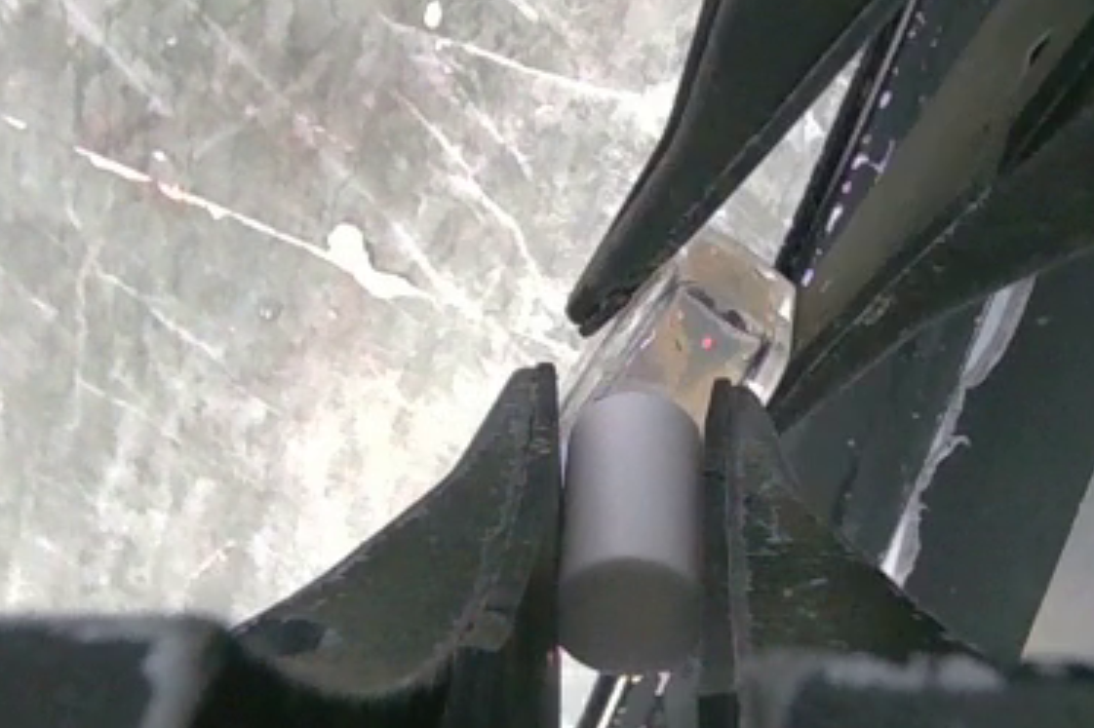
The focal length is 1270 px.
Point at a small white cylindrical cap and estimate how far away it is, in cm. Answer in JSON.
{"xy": [630, 580], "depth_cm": 11.8}
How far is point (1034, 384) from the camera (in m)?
0.422
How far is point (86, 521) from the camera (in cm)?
39.2
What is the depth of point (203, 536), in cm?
39.6
